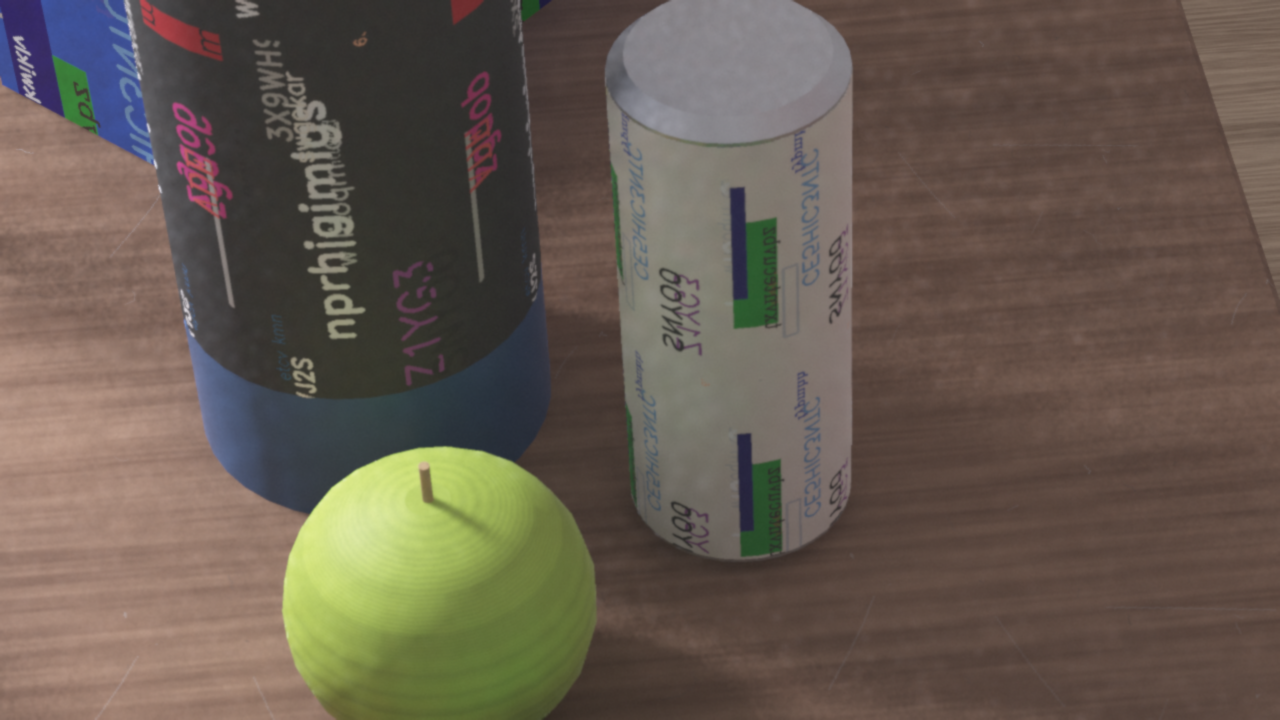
**The spot at (526, 409): less than 1500 millimetres from camera? Yes or no?**
yes

**Work out how far the can @ (734, 272) is from the camera's viewpoint. Answer in millimetres.**
693 millimetres

**Report the point-to-point distance between the spot at (526, 409) and the can @ (734, 272). Answer in millimetres.**
107 millimetres

**Find the distance between the spot at (542, 113) and the spot at (500, 117). Answer in millimetres.**
168 millimetres

**For this image, determine the depth of the spot at (816, 686). Answer in millimetres.**
730 millimetres

**Compute the norm of the vector from the spot at (413, 692) to the spot at (509, 518). Answer in millimetres.**
42 millimetres

**How far from the camera would you say the spot at (542, 113) is (millimetres)?**
890 millimetres

**distance the spot at (816, 686) and the spot at (717, 11)
Answer in millimetres.**
155 millimetres

